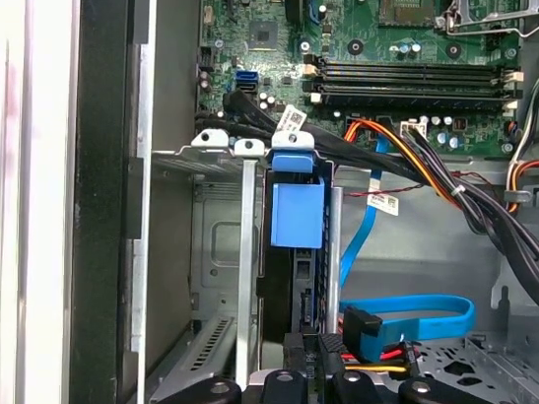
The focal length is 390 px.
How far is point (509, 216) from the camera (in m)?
0.233
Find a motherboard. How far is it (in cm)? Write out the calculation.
Position in the image: (342, 40)
Opposite edges: (201, 42), (518, 61)
Apparent span = √((518 − 201)² + (61 − 42)²) = 318 px
Actual span ≈ 24.4 cm
Distance = focal length × actual span ÷ apparent span = 390 × 24.4 ÷ 318 = 29.9 cm
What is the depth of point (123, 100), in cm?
14.6
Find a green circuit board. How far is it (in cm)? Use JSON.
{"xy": [353, 19], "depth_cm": 30.0}
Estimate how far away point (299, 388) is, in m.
0.102
